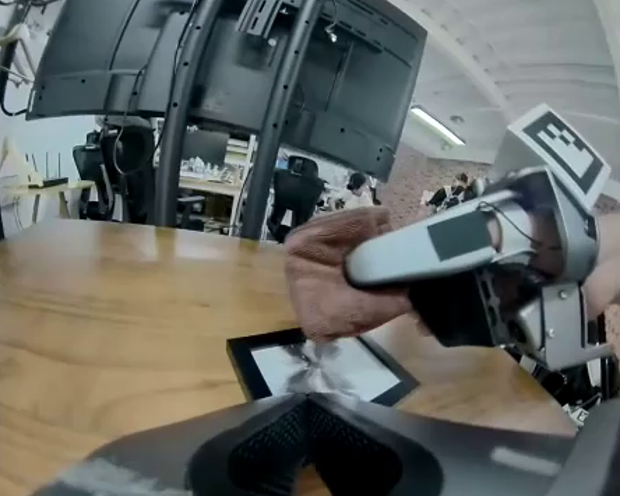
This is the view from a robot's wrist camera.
Question: Where along the depth axis is point (152,426), counting from the camera? (Unit: cm) Leave out the unit.
Answer: 7.9

Question: What's the z-distance of point (109,288) from the camera? (Unit: cm) Leave out the unit.
Answer: 17.8

Question: Do you think point (219,250) or point (288,303) is closer to the camera?
Answer: point (288,303)

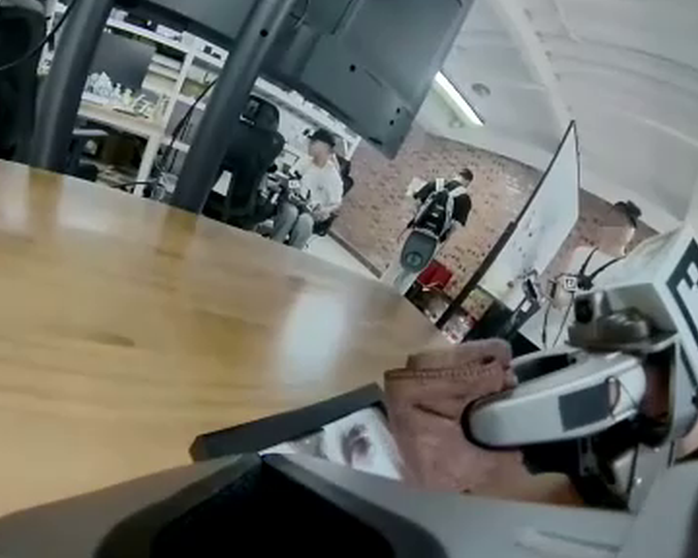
Question: Where along the depth axis is point (379,417), counting from the camera? (Unit: cm) Leave out the unit.
Answer: 19.3

Question: What's the z-distance of point (326,281) from the camera? (Unit: cm) Leave out the unit.
Answer: 42.1

Question: Do you think point (55,70) or point (443,278) is closer to the camera?
Answer: point (55,70)

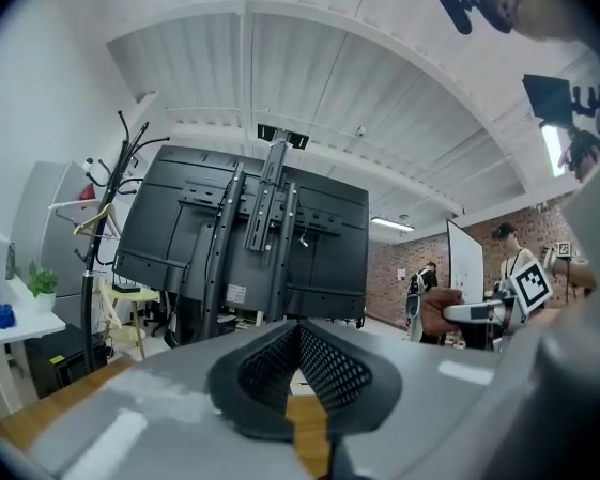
Question: Where along the depth axis is point (374,346), counting from the camera? (Unit: cm) Leave out the unit.
Answer: 6.2

Question: What's the z-distance of point (228,133) from the camera? (Unit: cm) Leave out the unit.
Answer: 165.7

Question: Do you think point (309,341) or point (373,181) is closer to the camera?
Answer: point (309,341)

